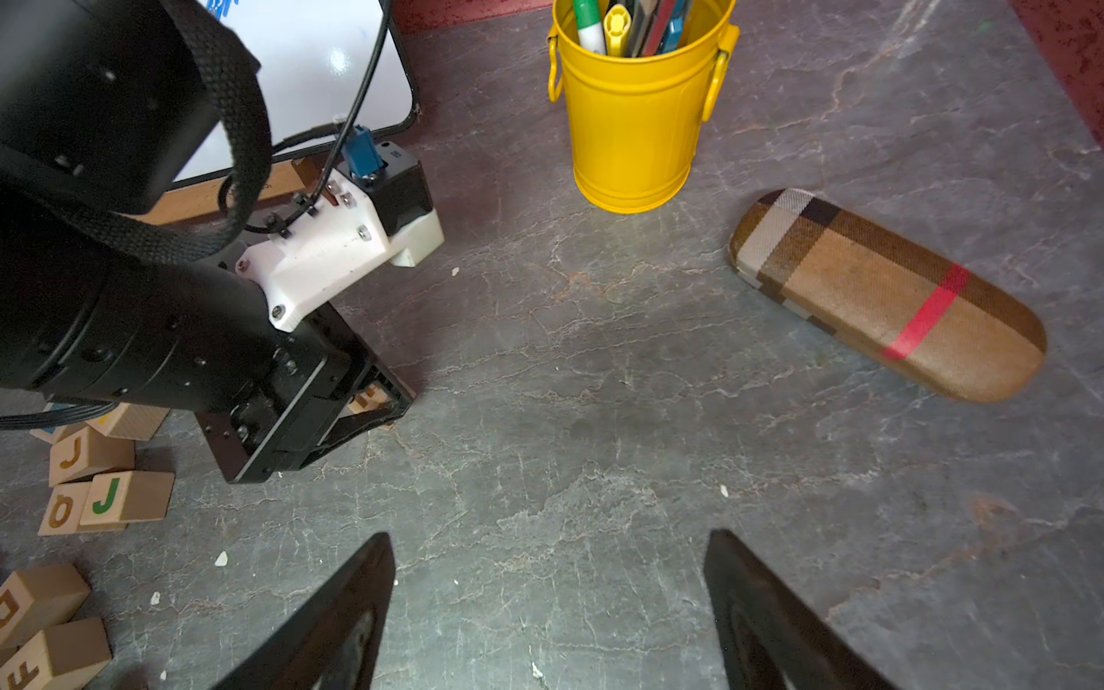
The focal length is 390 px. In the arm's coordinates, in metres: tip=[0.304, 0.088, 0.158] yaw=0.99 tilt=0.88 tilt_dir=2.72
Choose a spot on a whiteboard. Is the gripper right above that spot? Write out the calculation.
Whiteboard: at (308, 39)
Spot straight below the gripper: (593, 534)
Error right in the image ~ -0.169 m
Error up in the image ~ 0.281 m
Image right, in the arm's axes = (cos(yaw), sin(yaw)) = (cos(0.99), sin(0.99)) = (0.549, 0.836)
Image up, in the arm's axes = (-sin(yaw), cos(yaw)) = (-0.836, 0.549)
Move = error right * image right + error up * image up = -0.169 * (0.549, 0.836) + 0.281 * (-0.836, 0.549) = (-0.328, 0.013) m
Target = tip + move = (0.304, 0.088) + (-0.328, 0.013) = (-0.024, 0.101) m
Distance to move = sqrt((-0.328)**2 + 0.013**2) = 0.328 m
Lined up (within 0.02 m)? 0.328 >= 0.02, so no
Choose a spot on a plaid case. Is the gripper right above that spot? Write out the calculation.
Plaid case: at (864, 283)
Spot straight below the gripper: (593, 534)
Error right in the image ~ 0.159 m
Error up in the image ~ 0.121 m
Image right, in the arm's axes = (cos(yaw), sin(yaw)) = (cos(0.99), sin(0.99)) = (0.549, 0.836)
Image up, in the arm's axes = (-sin(yaw), cos(yaw)) = (-0.836, 0.549)
Move = error right * image right + error up * image up = 0.159 * (0.549, 0.836) + 0.121 * (-0.836, 0.549) = (-0.014, 0.199) m
Target = tip + move = (0.304, 0.088) + (-0.014, 0.199) = (0.290, 0.287) m
Distance to move = sqrt((-0.014)**2 + 0.199**2) = 0.199 m
Lined up (within 0.02 m)? 0.199 >= 0.02, so no
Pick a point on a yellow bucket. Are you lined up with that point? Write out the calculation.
Yellow bucket: at (641, 104)
Spot straight below the gripper: (593, 534)
Error right in the image ~ 0.043 m
Error up in the image ~ 0.205 m
Image right, in the arm's axes = (cos(yaw), sin(yaw)) = (cos(0.99), sin(0.99)) = (0.549, 0.836)
Image up, in the arm's axes = (-sin(yaw), cos(yaw)) = (-0.836, 0.549)
Move = error right * image right + error up * image up = 0.043 * (0.549, 0.836) + 0.205 * (-0.836, 0.549) = (-0.148, 0.148) m
Target = tip + move = (0.304, 0.088) + (-0.148, 0.148) = (0.156, 0.236) m
Distance to move = sqrt((-0.148)**2 + 0.148**2) = 0.209 m
Lined up (within 0.02 m)? 0.209 >= 0.02, so no
